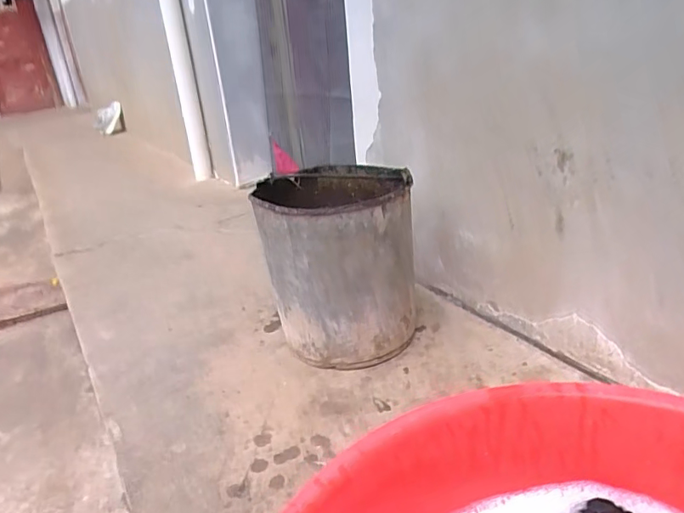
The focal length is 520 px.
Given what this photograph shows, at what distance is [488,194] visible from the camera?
0.982m

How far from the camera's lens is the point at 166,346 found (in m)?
1.072

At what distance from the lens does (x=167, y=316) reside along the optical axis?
1.185m

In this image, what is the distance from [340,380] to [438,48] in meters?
0.652

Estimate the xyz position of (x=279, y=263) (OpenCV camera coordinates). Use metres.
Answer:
(-0.110, 0.013, 0.906)

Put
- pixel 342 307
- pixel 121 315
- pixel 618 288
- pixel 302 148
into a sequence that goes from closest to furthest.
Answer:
pixel 618 288 → pixel 342 307 → pixel 121 315 → pixel 302 148

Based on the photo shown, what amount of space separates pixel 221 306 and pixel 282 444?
479 millimetres

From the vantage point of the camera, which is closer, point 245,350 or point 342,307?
point 342,307

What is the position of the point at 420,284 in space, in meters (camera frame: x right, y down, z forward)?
(0.176, 0.064, 1.168)

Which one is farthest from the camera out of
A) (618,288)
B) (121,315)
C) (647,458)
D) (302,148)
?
(302,148)

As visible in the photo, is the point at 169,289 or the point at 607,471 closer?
the point at 607,471

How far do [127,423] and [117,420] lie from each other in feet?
0.058

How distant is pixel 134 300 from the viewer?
49.65 inches

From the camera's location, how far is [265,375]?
97.0cm

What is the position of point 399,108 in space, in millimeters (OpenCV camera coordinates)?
(125, -320, 1117)

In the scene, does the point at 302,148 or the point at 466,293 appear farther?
the point at 302,148

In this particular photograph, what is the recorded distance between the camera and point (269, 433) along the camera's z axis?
825 millimetres

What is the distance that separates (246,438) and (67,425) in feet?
2.180

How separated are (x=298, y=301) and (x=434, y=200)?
14.61 inches

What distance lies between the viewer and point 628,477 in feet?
1.831

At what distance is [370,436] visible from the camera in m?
0.533

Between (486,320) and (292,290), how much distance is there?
402 millimetres

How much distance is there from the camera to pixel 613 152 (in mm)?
711
